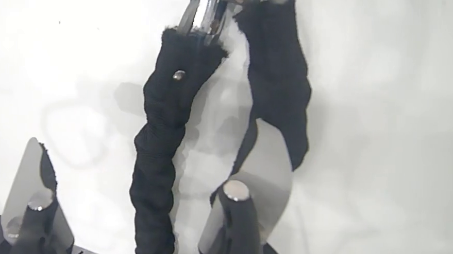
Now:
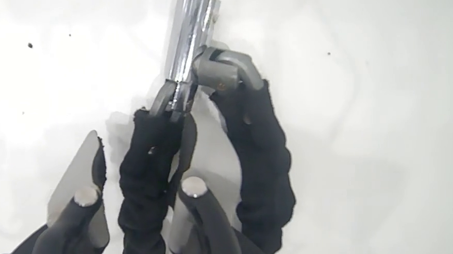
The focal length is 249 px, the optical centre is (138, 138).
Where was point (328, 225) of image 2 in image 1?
[355, 193]
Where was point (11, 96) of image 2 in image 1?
[49, 4]
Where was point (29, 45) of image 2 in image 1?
out of view
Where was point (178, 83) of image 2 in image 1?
out of view
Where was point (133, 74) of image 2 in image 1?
out of view
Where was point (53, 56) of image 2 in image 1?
out of view
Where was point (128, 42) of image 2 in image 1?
out of view
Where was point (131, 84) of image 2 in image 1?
out of view
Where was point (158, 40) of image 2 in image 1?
out of view
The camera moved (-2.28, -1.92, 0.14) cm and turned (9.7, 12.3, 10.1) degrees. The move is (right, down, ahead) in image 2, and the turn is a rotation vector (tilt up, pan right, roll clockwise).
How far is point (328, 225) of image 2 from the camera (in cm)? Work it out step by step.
Same point in image 1: (355, 193)
Lens distortion: too large to triangulate
Depth ~ 15.4 cm
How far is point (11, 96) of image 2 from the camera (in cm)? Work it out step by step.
Same point in image 1: (49, 4)
Lens distortion: small
With the camera's turn undone = (49, 4) rotated by (-9.7, -12.3, -10.1) degrees = (-28, 65)
Disparity in x = -28 - 11 = -39 px
Pixels from centre = -28 - 138 = -166 px
Depth = (focal length * move right - pixels from centre * move ahead) / disparity = (249 * (-2.28) - (-166) * 0.14) / (-39) = (-567.72 - (-23.24)) / (-39) = -544.48 / (-39) = 14.0 cm
